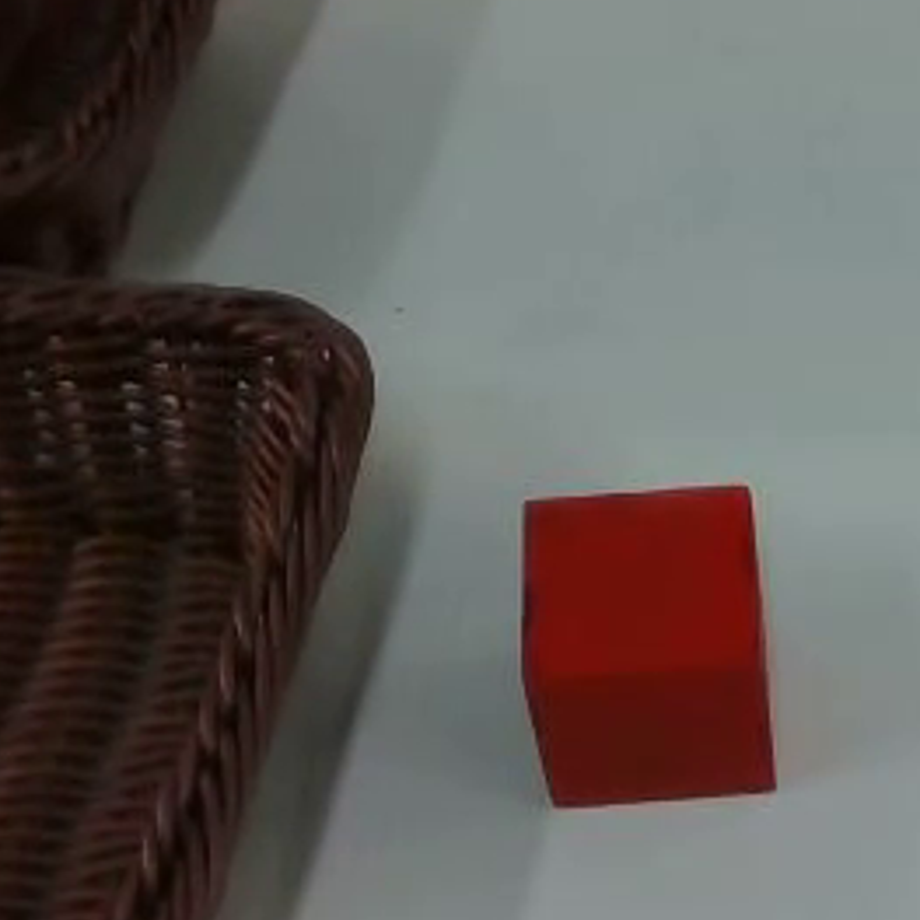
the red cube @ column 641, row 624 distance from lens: 17.2 inches
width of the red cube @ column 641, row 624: 1.9 inches
